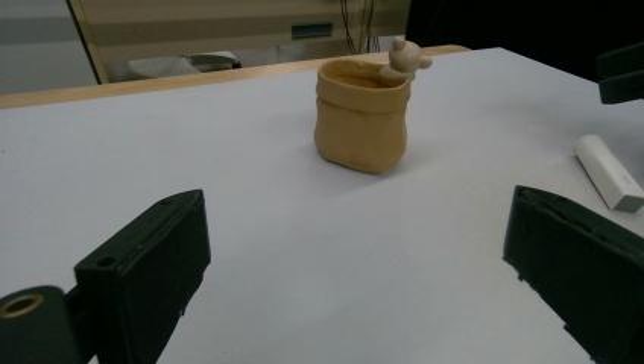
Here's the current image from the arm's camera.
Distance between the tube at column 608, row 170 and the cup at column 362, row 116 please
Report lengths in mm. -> 227
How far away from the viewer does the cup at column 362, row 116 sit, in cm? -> 25.6
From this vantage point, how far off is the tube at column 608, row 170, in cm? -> 28.8
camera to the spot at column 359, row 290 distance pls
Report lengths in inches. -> 7.8
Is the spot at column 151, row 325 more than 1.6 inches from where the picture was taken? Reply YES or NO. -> YES
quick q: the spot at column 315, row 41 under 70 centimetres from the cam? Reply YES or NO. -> NO
